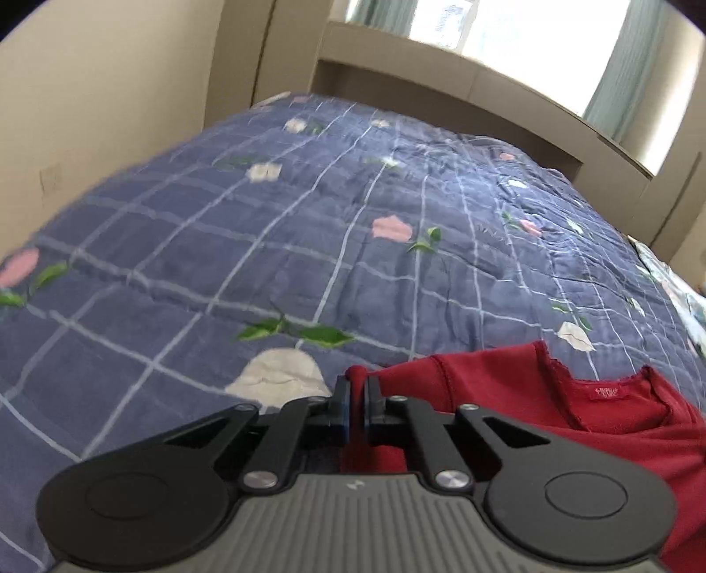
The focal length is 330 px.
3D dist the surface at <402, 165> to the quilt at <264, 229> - 33.2 centimeters
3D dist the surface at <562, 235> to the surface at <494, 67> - 172.9 centimeters
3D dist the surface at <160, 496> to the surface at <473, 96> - 160.1 centimeters
